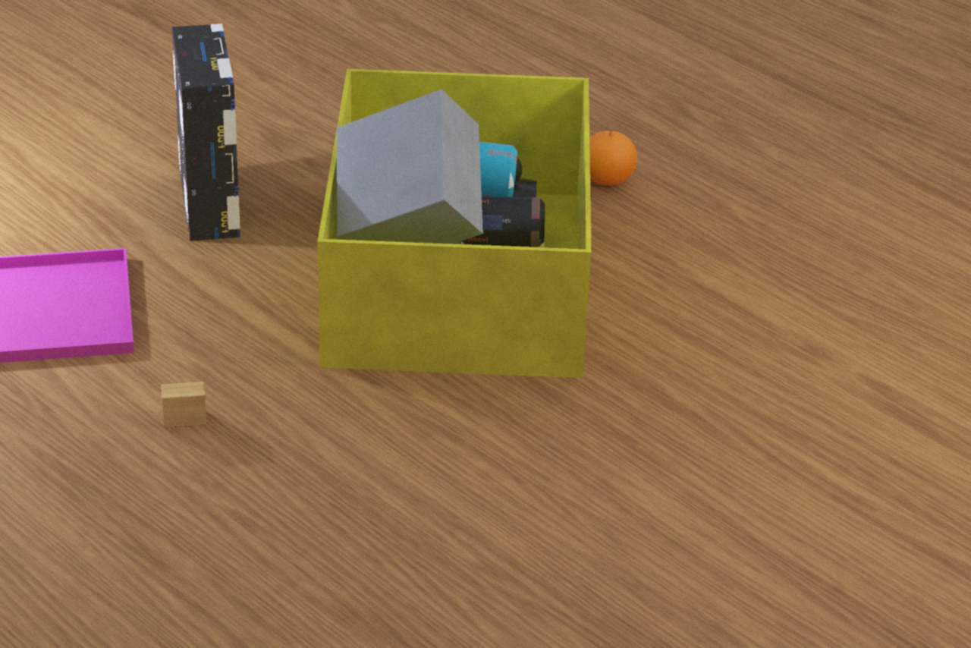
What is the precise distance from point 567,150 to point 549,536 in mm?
681

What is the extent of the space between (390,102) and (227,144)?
22.8 centimetres

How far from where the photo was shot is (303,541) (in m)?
2.33

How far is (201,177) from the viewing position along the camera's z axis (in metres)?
2.75

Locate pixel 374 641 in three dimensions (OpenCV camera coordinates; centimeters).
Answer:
(-10.8, 30.9, 221.0)

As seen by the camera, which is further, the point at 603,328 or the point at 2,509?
the point at 603,328

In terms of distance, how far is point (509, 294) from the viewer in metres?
2.52

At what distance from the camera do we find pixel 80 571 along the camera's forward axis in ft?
7.49

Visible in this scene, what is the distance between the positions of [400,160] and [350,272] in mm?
146

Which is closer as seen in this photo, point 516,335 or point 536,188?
point 516,335

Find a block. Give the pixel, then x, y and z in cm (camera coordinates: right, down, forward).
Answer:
(183, 404), at (-32.8, 8.8, 246.8)

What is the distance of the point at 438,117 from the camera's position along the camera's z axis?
2555mm

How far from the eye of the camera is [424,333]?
100.47 inches

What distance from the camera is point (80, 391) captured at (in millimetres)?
2534

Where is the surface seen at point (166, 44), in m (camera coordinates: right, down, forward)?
(-0.453, -0.397, 3.219)

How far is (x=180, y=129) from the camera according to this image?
2784 mm

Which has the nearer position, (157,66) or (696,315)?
(696,315)
